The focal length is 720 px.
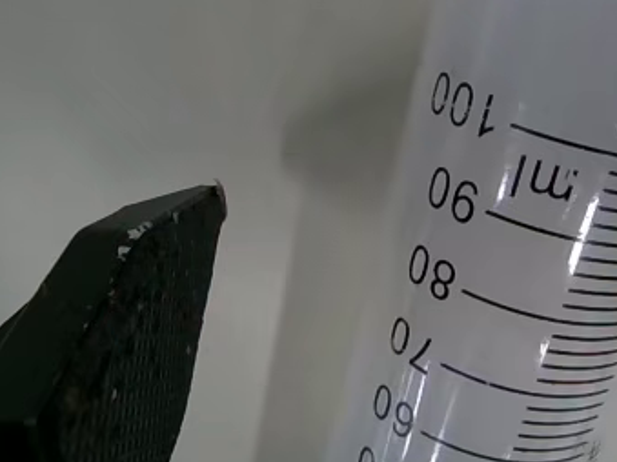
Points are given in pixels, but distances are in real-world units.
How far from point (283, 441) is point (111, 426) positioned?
0.235 ft

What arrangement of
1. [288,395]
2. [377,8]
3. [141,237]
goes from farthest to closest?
[288,395] > [377,8] > [141,237]

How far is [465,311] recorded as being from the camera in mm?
89

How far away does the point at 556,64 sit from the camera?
7.6cm

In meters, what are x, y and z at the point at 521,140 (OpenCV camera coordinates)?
(0.024, -0.010, 0.080)

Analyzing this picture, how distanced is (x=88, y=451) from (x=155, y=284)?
20 millimetres

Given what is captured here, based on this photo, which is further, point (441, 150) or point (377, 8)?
point (377, 8)

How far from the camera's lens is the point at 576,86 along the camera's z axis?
0.08 meters

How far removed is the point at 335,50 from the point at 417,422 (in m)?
0.06

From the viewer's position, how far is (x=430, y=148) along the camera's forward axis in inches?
3.37

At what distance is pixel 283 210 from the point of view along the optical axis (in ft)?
0.40

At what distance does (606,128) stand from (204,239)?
54 mm

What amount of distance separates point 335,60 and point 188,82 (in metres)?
0.02

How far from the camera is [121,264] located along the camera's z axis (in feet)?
0.24

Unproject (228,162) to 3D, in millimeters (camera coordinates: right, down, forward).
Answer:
(-13, -11, 120)

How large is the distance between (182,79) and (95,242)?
4.7cm

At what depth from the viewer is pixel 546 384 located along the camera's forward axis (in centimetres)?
9.0

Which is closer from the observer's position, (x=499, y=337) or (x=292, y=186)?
(x=499, y=337)

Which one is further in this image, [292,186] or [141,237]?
[292,186]

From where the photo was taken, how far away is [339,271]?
0.12 m

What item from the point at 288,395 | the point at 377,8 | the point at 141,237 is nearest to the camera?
the point at 141,237

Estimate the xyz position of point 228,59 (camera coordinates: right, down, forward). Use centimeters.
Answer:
(-1.2, -2.7, 11.3)

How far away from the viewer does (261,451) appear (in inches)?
5.50
